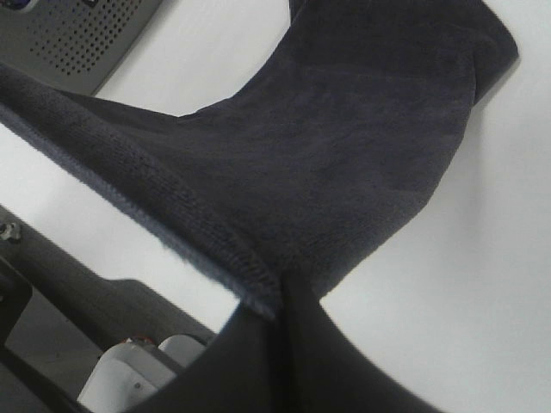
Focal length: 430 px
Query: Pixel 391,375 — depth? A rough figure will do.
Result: around 17 in
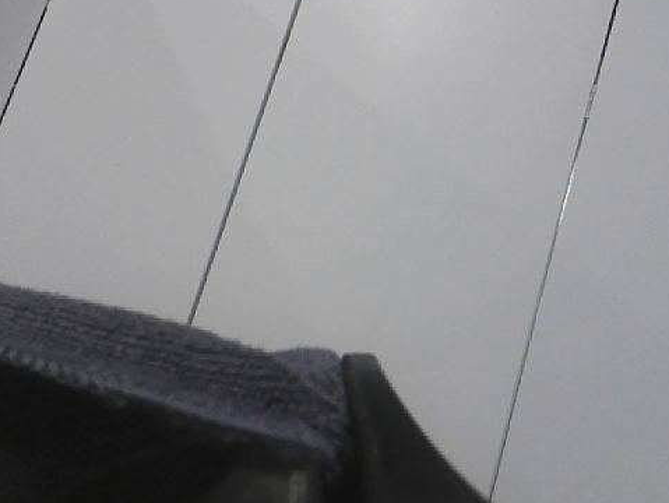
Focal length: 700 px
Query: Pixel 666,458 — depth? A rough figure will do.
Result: around 28 in
